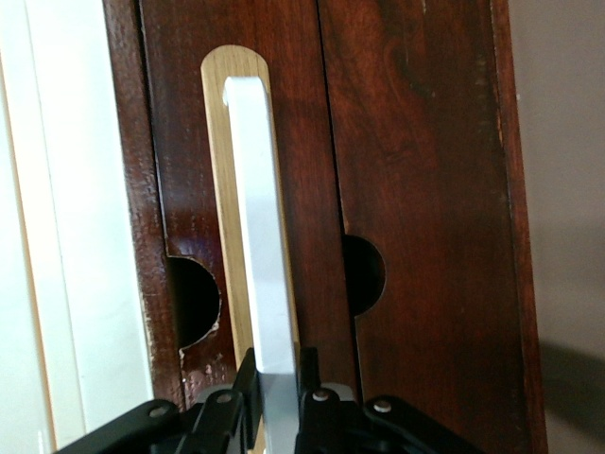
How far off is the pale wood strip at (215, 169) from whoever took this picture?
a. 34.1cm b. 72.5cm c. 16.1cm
c
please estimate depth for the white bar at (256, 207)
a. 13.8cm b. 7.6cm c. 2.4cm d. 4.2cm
a
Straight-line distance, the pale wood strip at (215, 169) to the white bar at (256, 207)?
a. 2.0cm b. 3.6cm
b
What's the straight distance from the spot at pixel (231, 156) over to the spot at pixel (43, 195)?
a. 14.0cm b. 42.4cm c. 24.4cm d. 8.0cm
d
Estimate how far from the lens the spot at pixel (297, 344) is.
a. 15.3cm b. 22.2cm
a
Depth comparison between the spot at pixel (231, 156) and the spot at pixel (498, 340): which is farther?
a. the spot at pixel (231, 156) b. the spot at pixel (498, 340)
b
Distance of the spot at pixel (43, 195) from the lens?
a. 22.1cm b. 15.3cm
b
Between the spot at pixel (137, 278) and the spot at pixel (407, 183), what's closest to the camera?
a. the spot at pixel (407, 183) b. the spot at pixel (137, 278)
b
